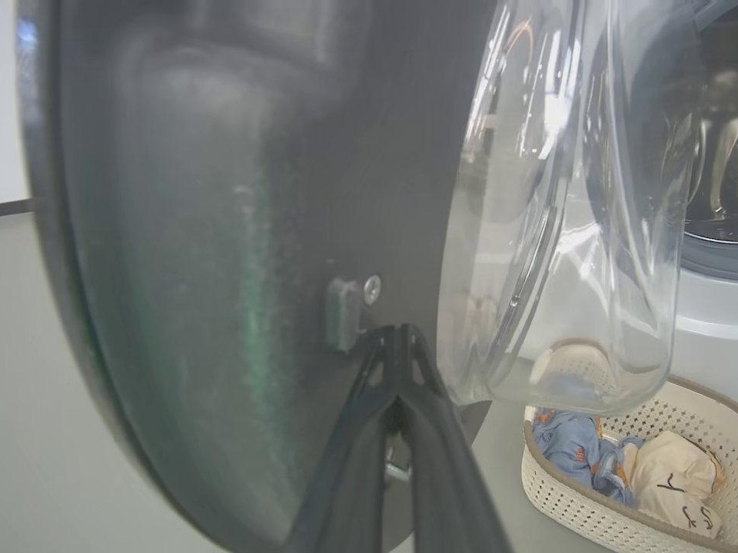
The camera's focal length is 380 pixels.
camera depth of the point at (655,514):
41.9 centimeters
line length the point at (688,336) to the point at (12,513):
92.0 centimeters
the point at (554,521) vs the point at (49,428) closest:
The point at (554,521)
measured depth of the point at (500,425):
60.2 centimeters
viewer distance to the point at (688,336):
45.5 centimeters
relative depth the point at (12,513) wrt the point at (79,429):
-10.3 centimeters
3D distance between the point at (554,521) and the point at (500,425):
14.9 centimeters
